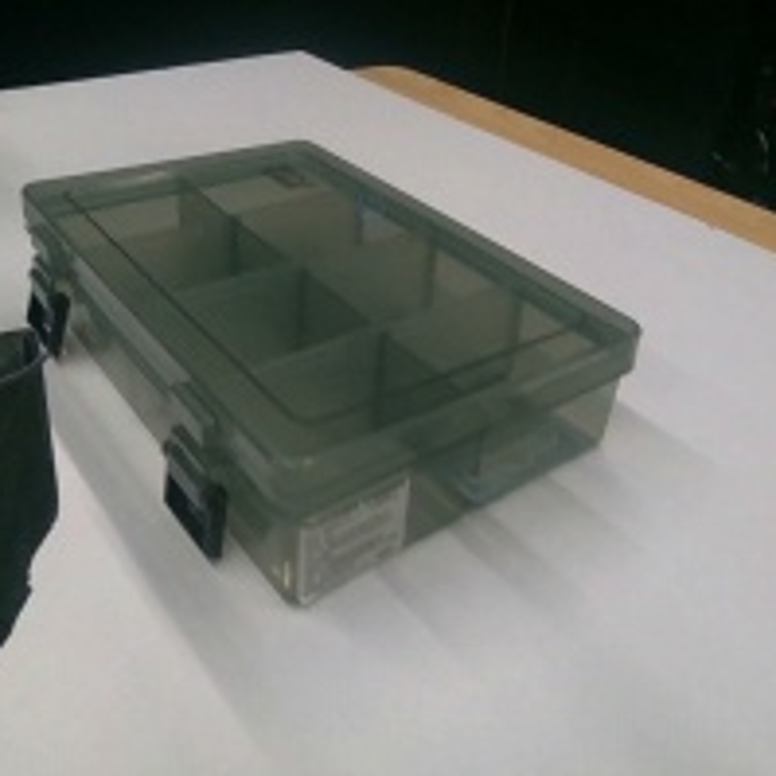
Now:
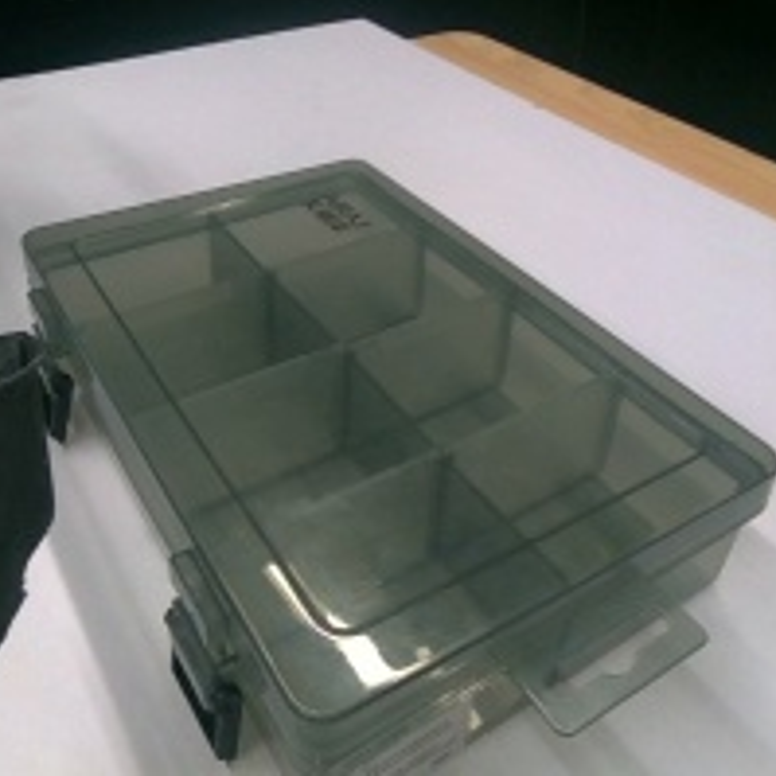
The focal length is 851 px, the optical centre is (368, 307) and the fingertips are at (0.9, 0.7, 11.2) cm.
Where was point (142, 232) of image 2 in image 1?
[124, 186]
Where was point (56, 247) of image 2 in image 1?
[56, 198]
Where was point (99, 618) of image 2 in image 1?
[100, 477]
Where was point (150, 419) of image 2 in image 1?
[146, 302]
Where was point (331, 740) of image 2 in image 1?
[304, 491]
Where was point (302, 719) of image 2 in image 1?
[281, 469]
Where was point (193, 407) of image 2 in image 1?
[181, 297]
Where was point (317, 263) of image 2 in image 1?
[274, 210]
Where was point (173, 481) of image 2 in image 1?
[169, 338]
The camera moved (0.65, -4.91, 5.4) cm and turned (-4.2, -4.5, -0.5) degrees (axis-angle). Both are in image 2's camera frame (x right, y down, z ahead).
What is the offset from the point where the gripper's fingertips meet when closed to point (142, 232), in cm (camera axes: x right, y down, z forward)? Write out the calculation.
Same point in image 1: (124, 186)
Lens distortion: small
With the camera's turn undone = (124, 186) rotated by (4.2, 4.5, 0.5) degrees = (194, 123)
Shift in y = 123 - 232 = -109 px
Pixels from centre = 123 - 307 = -184 px
Depth = (focal length * move down - pixels from centre * move ahead) / shift = (851 * (-4.91) - (-184) * 5.4) / (-109) = (-4178.41 - (-993.6)) / (-109) = -3184.81 / (-109) = 29.2 cm
Right of the camera = (x - centre x) * depth / focal length = (142 - 368) * 29.2 / 851 = -7.8 cm
Down from the camera = (y - centre y) * depth / focal length = (232 - 307) * 29.2 / 851 = -2.6 cm
From the fingertips = (right, down, depth) - fingertips = (-7.8, -2.6, 29.2) - (0.9, 0.7, 11.2) = (-8.7, -3.3, 18.0) cm
Between the fingers? no
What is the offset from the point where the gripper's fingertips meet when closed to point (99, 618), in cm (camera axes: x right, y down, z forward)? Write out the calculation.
Same point in image 1: (100, 477)
Lens distortion: small
With the camera's turn undone = (100, 477) rotated by (4.2, 4.5, 0.5) degrees = (173, 408)
Shift in y = 408 - 618 = -210 px
Pixels from centre = 408 - 307 = 101 px
Depth = (focal length * move down - pixels from centre * move ahead) / shift = (851 * (-4.91) - 101 * 5.4) / (-210) = (-4178.41 - 545.4) / (-210) = -4723.81 / (-210) = 22.5 cm
Right of the camera = (x - centre x) * depth / focal length = (99 - 368) * 22.5 / 851 = -7.1 cm
Down from the camera = (y - centre y) * depth / focal length = (618 - 307) * 22.5 / 851 = 8.2 cm
From the fingertips = (right, down, depth) - fingertips = (-7.1, 8.2, 22.5) - (0.9, 0.7, 11.2) = (-8.0, 7.5, 11.3) cm
Between the fingers? no
